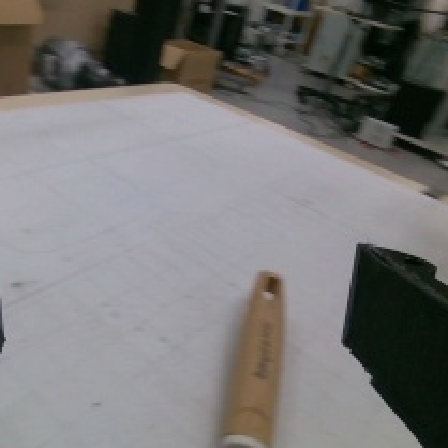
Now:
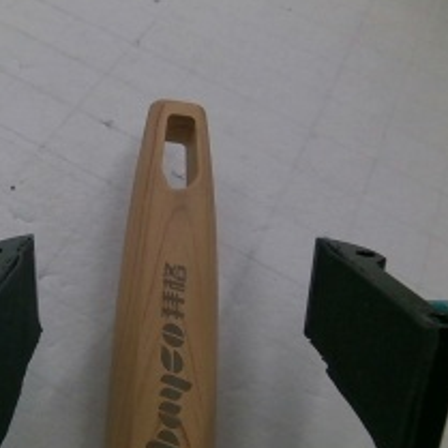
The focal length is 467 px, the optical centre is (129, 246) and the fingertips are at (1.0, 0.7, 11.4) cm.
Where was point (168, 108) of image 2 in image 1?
[267, 273]
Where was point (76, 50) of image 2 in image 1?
[218, 252]
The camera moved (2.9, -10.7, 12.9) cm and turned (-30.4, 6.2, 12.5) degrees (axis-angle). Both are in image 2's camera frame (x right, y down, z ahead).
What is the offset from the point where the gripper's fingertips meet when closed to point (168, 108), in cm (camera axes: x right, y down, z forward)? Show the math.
Same point in image 1: (267, 273)
Lens distortion: small
With the camera's turn undone = (267, 273) rotated by (30.4, -6.2, -12.5) degrees = (201, -18)
Parallax in y = -18 - 108 = -126 px
Pixels from centre = -18 - 246 = -264 px
Depth = (focal length × move down - pixels from centre × move ahead) / parallax = (467 × (-10.7) - (-264) × 12.9) / (-126) = (-4996.9 - (-3405.6)) / (-126) = -1591.3 / (-126) = 12.6 cm
Right of the camera = (x - centre x) × depth / focal length = (168 - 129) × 12.6 / 467 = 1.1 cm
Down from the camera = (y - centre y) × depth / focal length = (108 - 246) × 12.6 / 467 = -3.7 cm
From the fingertips = (right, down, depth) - fingertips = (1.1, -3.7, 12.6) - (1.0, 0.7, 11.4) = (0.1, -4.4, 1.2) cm
Between the fingers? no
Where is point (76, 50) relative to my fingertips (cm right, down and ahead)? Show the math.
Same point in image 1: (218, 252)
Lens distortion: small
With the camera's turn undone = (218, 252) rotated by (30.4, -6.2, -12.5) degrees = (144, -34)
Parallax in y = -34 - 50 = -84 px
Pixels from centre = -34 - 246 = -280 px
Depth = (focal length × move down - pixels from centre × move ahead) / parallax = (467 × (-10.7) - (-280) × 12.9) / (-84) = (-4996.9 - (-3612)) / (-84) = -1384.9 / (-84) = 16.5 cm
Right of the camera = (x - centre x) × depth / focal length = (76 - 129) × 16.5 / 467 = -1.9 cm
Down from the camera = (y - centre y) × depth / focal length = (50 - 246) × 16.5 / 467 = -6.9 cm
From the fingertips = (right, down, depth) - fingertips = (-1.9, -6.9, 16.5) - (1.0, 0.7, 11.4) = (-2.9, -7.6, 5.1) cm
Between the fingers? no
